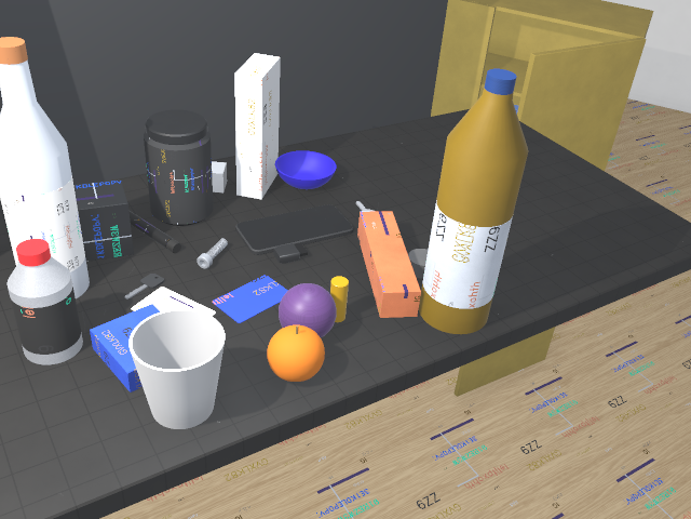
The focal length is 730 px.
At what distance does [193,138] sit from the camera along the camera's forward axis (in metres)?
0.953

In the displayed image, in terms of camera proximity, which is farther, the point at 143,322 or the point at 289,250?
the point at 289,250

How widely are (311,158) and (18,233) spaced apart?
1.600 feet

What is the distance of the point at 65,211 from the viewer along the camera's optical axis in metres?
0.814

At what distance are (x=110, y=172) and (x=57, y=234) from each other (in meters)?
0.527

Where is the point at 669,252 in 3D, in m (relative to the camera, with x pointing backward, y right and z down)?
(-1.060, 0.481, -0.010)

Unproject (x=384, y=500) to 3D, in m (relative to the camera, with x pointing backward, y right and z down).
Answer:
(-1.787, 0.097, 0.592)

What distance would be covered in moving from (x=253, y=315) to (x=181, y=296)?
3.68 inches

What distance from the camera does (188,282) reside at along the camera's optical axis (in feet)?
3.017

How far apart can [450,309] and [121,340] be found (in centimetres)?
37.2

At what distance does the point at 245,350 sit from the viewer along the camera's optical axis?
2.711 ft

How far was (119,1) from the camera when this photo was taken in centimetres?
116.8

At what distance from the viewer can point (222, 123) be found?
1387mm

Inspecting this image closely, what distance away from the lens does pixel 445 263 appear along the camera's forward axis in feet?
2.713

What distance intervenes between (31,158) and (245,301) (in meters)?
0.288

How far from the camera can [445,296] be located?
2.787 ft

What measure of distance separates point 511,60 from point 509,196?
55.57 inches

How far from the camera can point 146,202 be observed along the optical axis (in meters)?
1.064

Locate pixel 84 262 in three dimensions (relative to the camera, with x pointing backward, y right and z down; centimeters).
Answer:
(-87.9, -31.1, 0.3)
